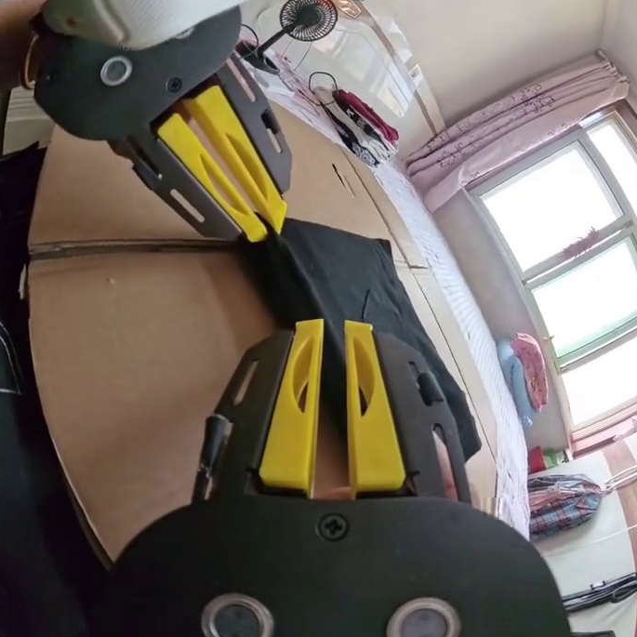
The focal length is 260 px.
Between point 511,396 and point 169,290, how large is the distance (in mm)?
3492

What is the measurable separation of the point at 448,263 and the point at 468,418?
8.322 ft

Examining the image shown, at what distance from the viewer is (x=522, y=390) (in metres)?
2.509

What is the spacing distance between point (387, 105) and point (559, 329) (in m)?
4.110

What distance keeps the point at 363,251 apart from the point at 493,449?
1284 millimetres

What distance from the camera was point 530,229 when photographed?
327.2 cm

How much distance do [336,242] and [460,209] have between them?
13.122 feet

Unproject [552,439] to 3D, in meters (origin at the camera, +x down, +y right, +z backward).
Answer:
(1.884, 3.704, -2.855)

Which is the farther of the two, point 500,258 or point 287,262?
point 500,258

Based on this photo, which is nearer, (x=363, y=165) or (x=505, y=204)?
(x=363, y=165)

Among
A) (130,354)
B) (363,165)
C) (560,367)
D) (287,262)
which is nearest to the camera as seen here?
(130,354)

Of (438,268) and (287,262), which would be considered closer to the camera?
(287,262)

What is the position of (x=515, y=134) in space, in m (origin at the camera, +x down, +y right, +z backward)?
(-2.735, 2.836, -2.619)

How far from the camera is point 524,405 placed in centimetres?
248.1

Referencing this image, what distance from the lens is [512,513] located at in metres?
1.028

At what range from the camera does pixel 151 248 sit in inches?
11.71

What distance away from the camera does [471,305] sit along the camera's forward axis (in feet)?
9.084

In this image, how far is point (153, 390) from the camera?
235 millimetres

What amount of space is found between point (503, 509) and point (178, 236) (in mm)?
1712

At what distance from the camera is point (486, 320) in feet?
11.591

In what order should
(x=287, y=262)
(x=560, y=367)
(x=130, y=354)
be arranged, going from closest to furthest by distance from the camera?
(x=130, y=354) < (x=287, y=262) < (x=560, y=367)

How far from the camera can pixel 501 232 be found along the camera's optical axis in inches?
138.46

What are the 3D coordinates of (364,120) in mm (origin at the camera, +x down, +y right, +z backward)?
(-1434, 315, -1578)
